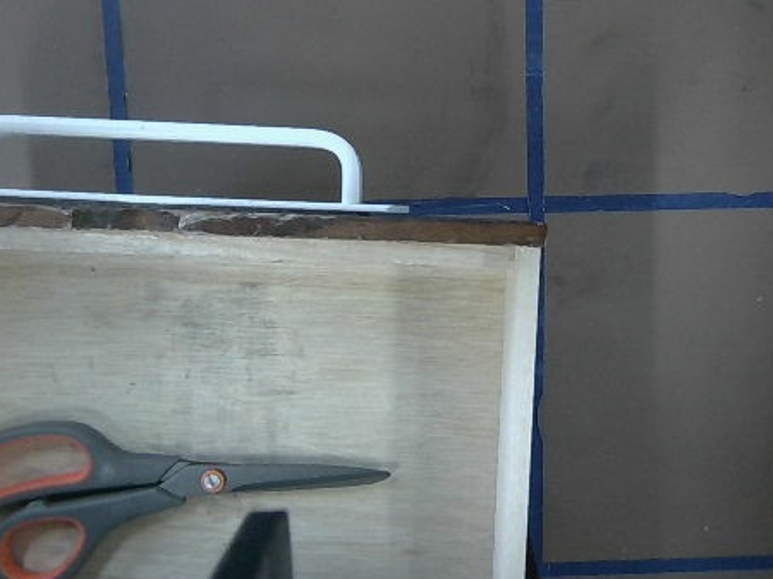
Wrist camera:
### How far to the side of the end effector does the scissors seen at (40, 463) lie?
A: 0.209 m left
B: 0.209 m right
A

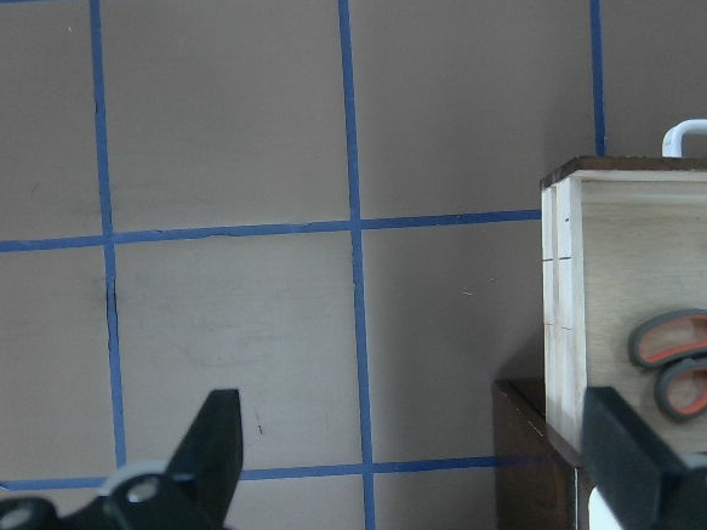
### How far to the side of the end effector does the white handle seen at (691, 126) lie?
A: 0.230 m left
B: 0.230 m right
B

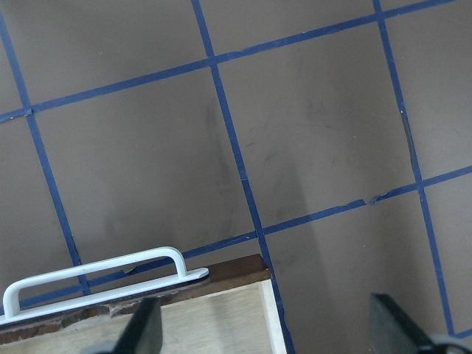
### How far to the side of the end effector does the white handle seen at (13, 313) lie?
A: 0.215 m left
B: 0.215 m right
A

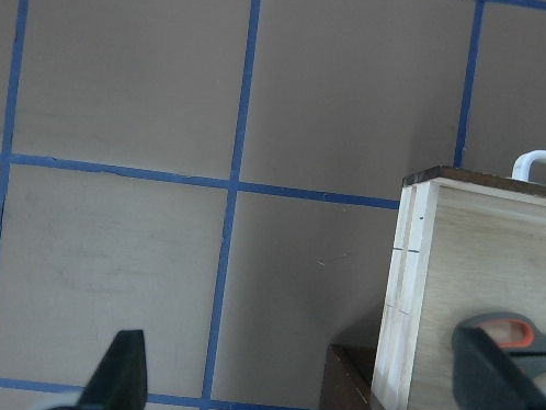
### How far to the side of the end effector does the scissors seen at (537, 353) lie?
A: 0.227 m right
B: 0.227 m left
A

